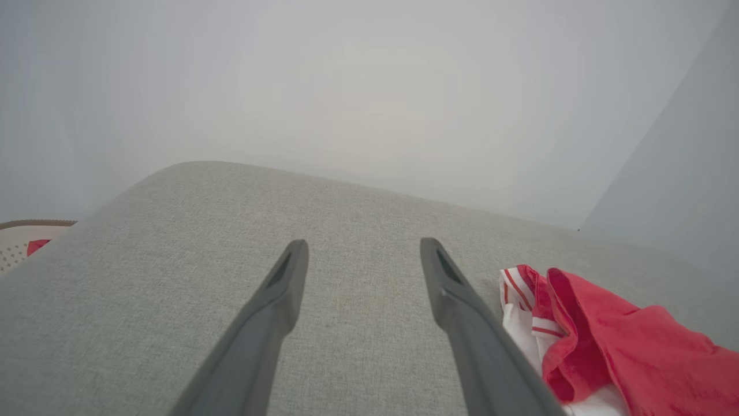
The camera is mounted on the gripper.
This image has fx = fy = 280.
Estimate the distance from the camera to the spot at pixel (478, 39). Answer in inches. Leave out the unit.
21.2
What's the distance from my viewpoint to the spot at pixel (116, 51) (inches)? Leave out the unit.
21.3
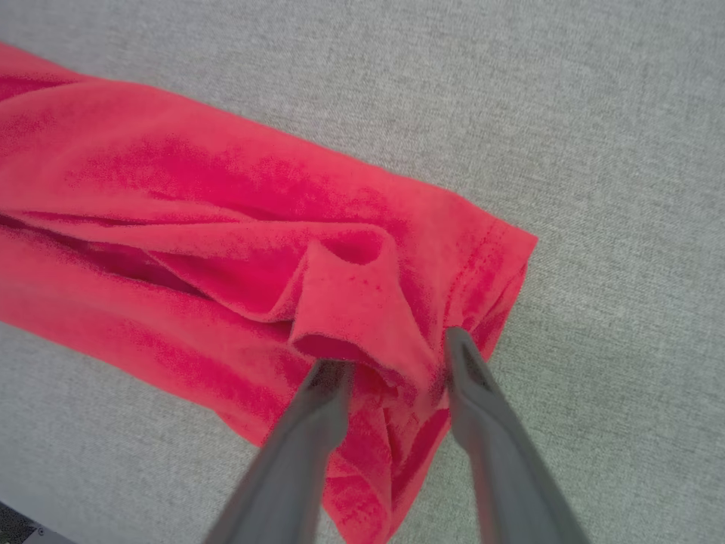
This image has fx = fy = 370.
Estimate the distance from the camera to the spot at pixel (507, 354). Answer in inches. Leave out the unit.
5.4
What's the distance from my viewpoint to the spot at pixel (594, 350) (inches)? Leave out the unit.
5.2
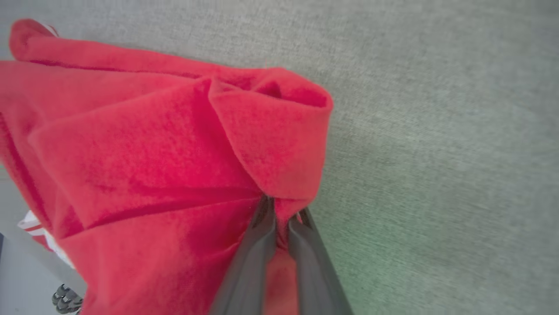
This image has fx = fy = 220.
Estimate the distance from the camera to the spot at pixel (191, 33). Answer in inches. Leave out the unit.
5.6
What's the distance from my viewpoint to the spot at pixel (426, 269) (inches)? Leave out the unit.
4.4
